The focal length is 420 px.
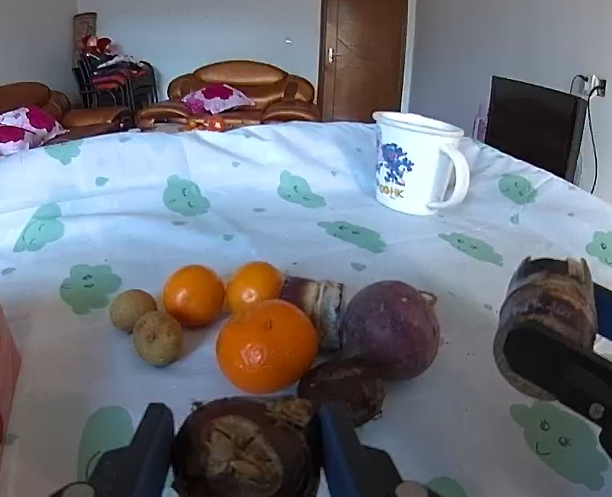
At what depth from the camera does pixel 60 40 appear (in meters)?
3.373

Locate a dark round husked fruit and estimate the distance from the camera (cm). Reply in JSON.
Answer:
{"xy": [247, 474], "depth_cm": 9.0}

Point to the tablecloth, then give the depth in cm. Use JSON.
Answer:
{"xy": [189, 195], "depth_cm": 40.9}

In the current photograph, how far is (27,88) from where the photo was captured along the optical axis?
105.92 inches

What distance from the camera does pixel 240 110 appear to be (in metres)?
3.359

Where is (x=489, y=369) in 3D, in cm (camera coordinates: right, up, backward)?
(10.9, -6.5, -22.0)

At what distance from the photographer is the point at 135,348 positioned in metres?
0.194

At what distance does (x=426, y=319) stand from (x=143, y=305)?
0.149m

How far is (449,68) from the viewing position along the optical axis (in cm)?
315.8

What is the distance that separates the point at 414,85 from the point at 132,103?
2.804 m

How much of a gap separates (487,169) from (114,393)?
492 millimetres

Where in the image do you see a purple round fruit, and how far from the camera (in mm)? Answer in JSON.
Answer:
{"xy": [389, 328], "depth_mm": 185}

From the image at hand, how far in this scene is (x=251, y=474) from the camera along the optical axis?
0.294 feet

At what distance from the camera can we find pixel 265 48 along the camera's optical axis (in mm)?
3938

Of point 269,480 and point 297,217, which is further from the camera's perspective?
point 297,217

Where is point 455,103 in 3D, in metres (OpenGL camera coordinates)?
(1.225, 1.183, -3.103)

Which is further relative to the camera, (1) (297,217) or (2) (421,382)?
(1) (297,217)

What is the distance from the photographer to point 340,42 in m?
3.983

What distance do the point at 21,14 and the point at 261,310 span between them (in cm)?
411.2

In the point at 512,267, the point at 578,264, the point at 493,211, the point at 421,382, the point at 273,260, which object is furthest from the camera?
the point at 493,211
